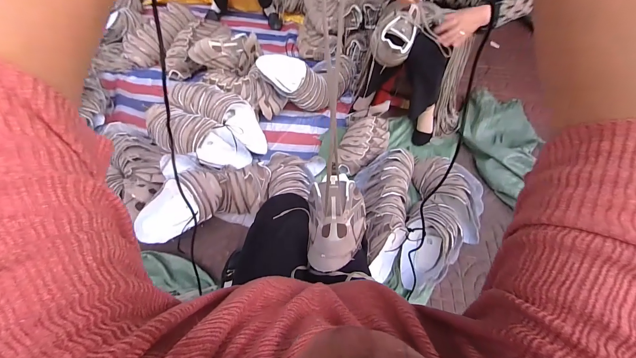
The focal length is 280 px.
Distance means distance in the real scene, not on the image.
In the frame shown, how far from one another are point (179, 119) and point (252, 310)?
41.17 inches

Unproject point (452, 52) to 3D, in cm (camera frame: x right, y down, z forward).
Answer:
(51.6, -48.5, 107.1)

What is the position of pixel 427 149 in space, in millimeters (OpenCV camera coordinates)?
(518, -140, 1319)

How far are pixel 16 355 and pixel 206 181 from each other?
2.748 ft

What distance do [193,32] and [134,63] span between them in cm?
35.7

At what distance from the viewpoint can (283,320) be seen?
0.773 ft

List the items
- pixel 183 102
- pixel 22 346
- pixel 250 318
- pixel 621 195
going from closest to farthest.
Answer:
pixel 22 346 < pixel 621 195 < pixel 250 318 < pixel 183 102

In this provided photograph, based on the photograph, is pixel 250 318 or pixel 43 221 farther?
pixel 250 318

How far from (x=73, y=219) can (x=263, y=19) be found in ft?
6.875

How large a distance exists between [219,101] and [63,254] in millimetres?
1096

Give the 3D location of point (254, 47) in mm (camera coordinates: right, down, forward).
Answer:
(-300, -624, 1324)

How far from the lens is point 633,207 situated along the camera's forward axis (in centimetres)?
15.9

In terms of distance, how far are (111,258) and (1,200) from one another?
6.2 cm

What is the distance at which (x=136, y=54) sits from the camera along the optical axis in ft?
4.830

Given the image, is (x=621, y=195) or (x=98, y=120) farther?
(x=98, y=120)

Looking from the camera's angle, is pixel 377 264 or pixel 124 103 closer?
pixel 377 264

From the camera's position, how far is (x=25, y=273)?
5.61 inches

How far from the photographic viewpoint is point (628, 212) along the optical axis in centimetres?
16.0

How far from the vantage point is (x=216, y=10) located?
6.088ft

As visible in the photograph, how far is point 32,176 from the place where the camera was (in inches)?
6.13

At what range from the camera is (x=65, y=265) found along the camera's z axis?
15.4 cm

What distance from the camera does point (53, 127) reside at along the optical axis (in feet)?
0.571

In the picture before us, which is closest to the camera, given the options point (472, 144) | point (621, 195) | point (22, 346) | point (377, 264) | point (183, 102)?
point (22, 346)
